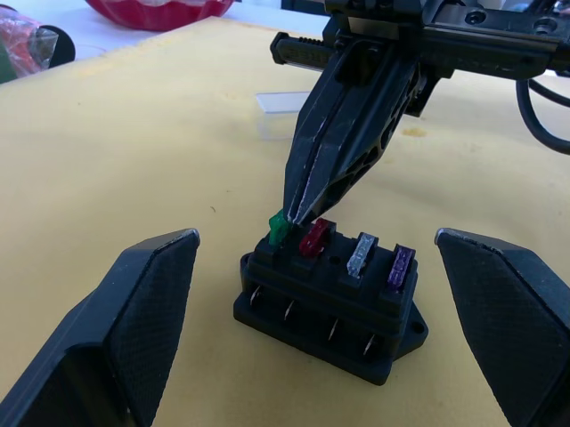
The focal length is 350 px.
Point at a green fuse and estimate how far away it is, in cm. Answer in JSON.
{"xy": [280, 227], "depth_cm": 13.7}
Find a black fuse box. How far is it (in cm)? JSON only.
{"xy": [347, 320], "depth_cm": 12.6}
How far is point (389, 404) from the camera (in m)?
0.123
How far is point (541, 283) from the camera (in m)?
0.067
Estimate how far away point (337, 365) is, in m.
0.132
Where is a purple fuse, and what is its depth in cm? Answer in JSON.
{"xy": [404, 253], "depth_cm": 12.9}
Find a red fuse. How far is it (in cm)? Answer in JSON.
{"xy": [312, 246], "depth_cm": 13.1}
